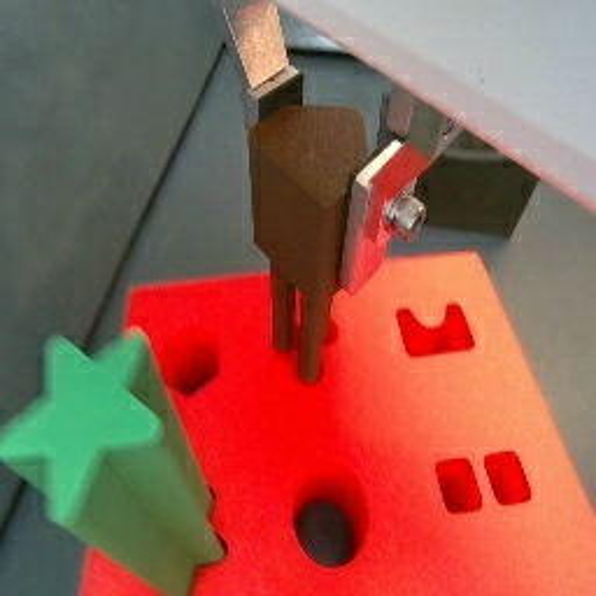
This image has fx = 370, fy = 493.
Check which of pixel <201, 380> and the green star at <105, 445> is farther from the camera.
Pixel <201, 380>
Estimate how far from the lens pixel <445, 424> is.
Around 187 millimeters
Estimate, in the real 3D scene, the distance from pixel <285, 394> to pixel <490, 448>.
Around 106 millimeters
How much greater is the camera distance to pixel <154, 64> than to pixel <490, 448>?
Around 191 millimeters
